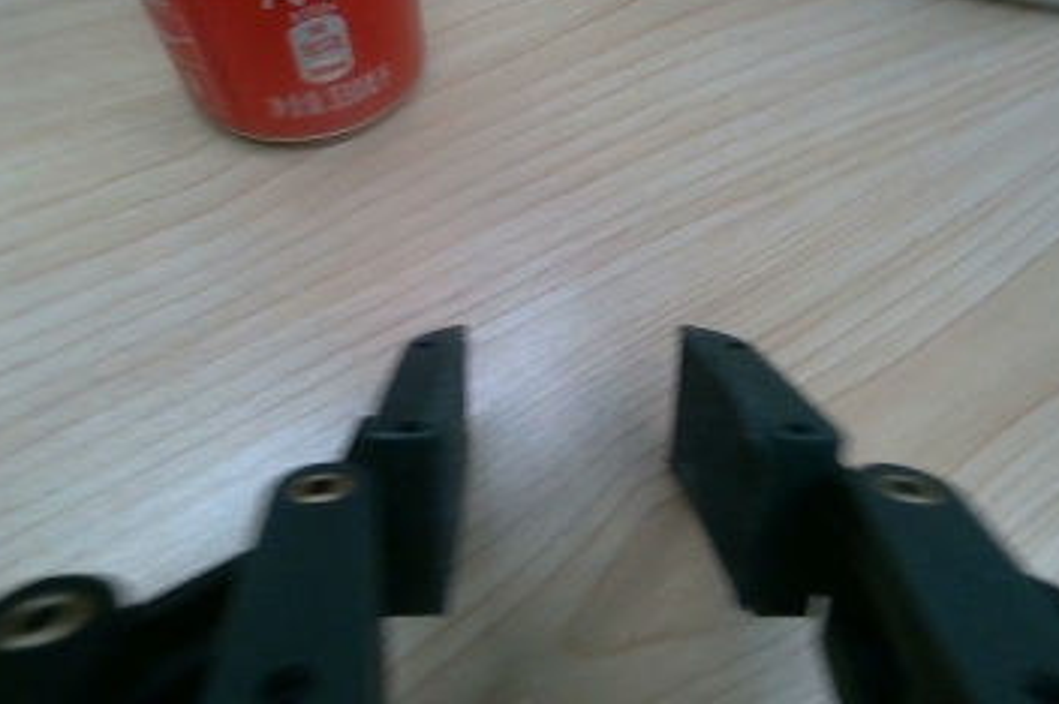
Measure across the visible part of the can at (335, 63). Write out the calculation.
Actual span ≈ 5.1 cm
Edge pixels: (175, 63), (422, 63)
Span in the image = 422 - 175 = 247 px
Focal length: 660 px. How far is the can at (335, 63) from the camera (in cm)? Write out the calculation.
Depth = focal length * actual span / span in the image = 660 * 5.1 / 247 = 13.6 cm
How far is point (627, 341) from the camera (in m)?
0.12
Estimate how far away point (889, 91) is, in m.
0.16
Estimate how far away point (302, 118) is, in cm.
13.7
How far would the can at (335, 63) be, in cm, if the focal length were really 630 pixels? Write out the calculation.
Depth = focal length * actual span / span in the image = 630 * 5.1 / 247 = 13.0 cm
